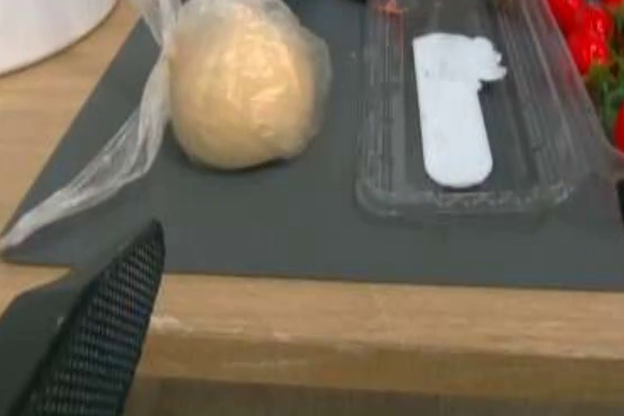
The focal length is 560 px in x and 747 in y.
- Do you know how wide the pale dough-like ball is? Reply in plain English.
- Maybe 7.3 cm.
